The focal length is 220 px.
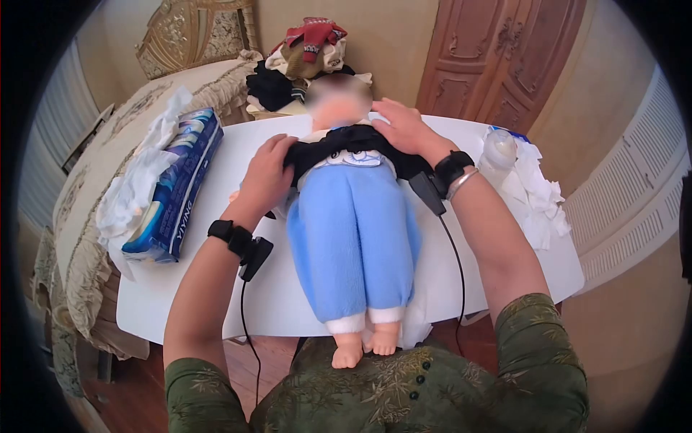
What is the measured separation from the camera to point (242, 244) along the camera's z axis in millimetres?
269

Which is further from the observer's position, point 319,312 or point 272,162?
point 272,162

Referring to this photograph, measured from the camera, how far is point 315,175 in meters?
0.33

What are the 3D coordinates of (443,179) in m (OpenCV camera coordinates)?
(0.118, -0.067, 0.291)

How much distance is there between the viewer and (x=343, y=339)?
0.24 meters

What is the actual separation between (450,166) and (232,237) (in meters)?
0.30

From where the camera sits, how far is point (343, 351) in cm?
22.7

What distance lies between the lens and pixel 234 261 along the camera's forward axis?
0.845 feet

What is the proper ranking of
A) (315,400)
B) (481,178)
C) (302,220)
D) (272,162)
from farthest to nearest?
1. (302,220)
2. (272,162)
3. (481,178)
4. (315,400)

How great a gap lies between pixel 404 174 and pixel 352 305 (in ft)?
0.81

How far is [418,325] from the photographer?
31.7cm

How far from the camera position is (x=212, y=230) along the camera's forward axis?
24.6 centimetres

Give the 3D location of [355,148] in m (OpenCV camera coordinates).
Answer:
(-0.005, -0.124, 0.335)

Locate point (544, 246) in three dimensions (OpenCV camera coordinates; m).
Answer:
(0.433, 0.043, 0.384)

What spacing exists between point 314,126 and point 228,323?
15.57 inches

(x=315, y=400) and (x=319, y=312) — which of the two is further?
(x=319, y=312)

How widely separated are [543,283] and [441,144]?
0.24 meters

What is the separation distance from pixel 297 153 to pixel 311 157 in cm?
2.6

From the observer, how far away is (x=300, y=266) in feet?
1.00

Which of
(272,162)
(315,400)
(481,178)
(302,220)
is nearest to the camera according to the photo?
(315,400)

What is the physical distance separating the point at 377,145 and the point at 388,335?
0.952 feet

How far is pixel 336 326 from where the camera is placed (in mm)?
249
